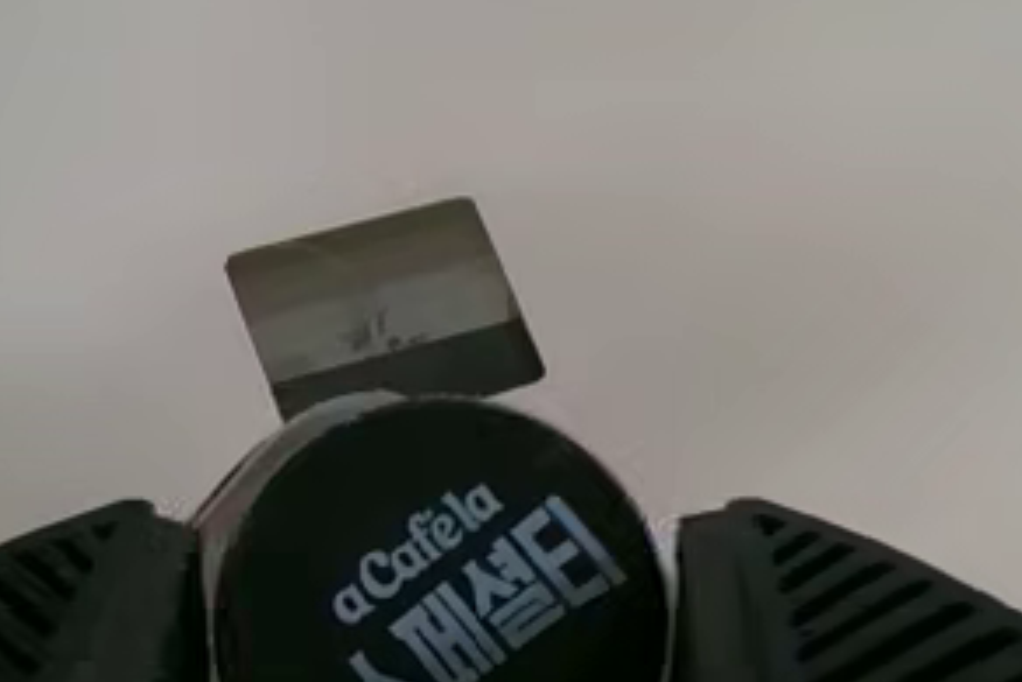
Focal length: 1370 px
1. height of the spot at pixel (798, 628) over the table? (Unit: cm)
18.7cm
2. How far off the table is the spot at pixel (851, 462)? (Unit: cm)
0.0cm
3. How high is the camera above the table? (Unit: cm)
28.4cm
